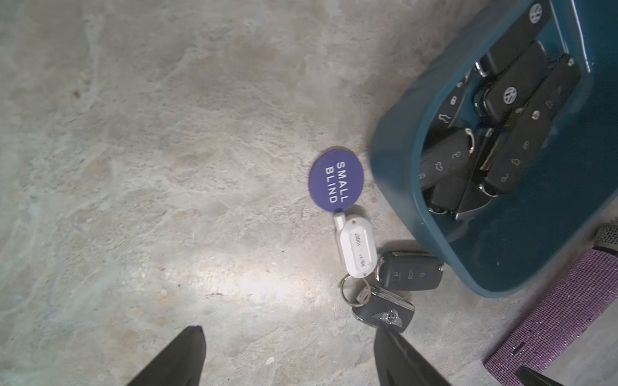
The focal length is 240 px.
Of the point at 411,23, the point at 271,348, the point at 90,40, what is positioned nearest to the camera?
the point at 90,40

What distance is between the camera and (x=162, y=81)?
5.52 inches

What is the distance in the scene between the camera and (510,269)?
0.191 meters

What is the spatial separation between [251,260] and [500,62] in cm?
23.8

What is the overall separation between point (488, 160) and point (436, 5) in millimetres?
119

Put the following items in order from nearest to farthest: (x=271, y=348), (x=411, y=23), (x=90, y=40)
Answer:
(x=90, y=40)
(x=411, y=23)
(x=271, y=348)

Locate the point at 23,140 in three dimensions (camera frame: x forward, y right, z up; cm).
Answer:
(12.3, -16.4, 2.9)

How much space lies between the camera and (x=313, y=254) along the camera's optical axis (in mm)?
199

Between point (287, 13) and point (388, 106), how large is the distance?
0.096 m

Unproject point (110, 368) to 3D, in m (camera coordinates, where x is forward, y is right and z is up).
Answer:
(0.165, -0.152, -0.125)

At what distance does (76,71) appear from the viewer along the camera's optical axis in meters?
0.126

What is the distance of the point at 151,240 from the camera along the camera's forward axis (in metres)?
0.156

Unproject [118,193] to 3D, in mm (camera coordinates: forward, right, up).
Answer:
(144, -124, 0)

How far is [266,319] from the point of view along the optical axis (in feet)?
0.650

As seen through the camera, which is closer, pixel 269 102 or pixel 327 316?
pixel 269 102

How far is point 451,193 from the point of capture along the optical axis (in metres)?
0.209

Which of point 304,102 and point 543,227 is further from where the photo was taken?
point 543,227

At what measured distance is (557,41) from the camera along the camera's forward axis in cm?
22.8

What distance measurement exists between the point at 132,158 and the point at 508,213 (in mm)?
305

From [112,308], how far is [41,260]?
0.052 m

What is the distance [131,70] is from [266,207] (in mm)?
115

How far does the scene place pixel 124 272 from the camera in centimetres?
15.5

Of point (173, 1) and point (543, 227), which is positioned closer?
point (173, 1)
